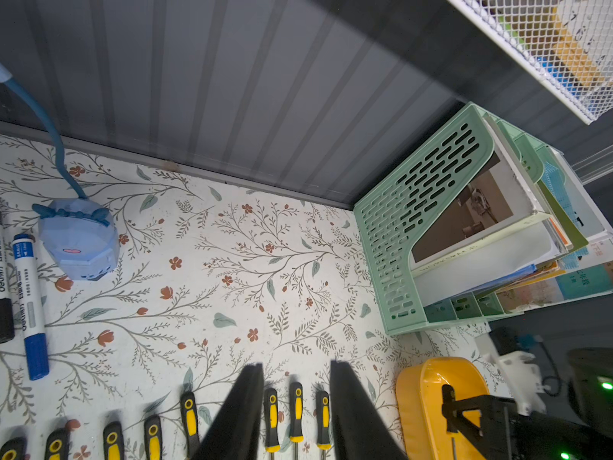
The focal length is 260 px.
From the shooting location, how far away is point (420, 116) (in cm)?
41.9

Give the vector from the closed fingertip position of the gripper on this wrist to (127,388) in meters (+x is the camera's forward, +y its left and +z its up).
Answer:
(0.168, 0.186, -0.107)

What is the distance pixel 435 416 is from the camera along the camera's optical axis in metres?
0.439

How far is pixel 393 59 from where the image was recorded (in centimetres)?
33.4

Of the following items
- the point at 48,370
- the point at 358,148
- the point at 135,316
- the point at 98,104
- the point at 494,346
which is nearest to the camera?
the point at 48,370

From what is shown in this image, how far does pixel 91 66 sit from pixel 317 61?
269 mm

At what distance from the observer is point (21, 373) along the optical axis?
0.749ft

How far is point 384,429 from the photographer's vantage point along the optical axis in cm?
6.4

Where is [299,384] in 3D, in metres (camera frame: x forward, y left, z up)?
(0.347, 0.011, -0.194)

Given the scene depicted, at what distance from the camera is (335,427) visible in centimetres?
8.0

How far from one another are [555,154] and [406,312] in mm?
394

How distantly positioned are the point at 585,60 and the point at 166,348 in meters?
0.486

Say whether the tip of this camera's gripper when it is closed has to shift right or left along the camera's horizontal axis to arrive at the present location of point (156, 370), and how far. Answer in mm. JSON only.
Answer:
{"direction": "left", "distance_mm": 166}

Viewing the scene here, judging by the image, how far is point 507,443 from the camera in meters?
0.304

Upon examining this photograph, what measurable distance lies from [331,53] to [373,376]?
44.2 centimetres

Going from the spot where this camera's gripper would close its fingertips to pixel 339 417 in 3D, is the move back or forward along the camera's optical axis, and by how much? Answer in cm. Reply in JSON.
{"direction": "back", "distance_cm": 2.1}

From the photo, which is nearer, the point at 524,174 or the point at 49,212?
the point at 49,212

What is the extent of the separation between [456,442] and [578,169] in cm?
57.5

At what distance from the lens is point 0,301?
0.231m

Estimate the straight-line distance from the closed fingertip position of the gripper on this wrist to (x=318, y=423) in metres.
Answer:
0.316

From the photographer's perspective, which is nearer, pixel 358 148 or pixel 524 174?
pixel 524 174

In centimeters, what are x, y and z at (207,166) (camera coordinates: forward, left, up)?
(45.2, 17.9, 10.6)

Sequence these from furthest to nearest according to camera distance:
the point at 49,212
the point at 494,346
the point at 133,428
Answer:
the point at 494,346 → the point at 133,428 → the point at 49,212

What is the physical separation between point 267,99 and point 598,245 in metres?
0.587

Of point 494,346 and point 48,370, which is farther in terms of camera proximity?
point 494,346

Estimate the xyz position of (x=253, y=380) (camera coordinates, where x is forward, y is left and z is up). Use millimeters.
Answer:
(81, 17, -45)

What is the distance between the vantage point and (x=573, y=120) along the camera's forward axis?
1.551 ft
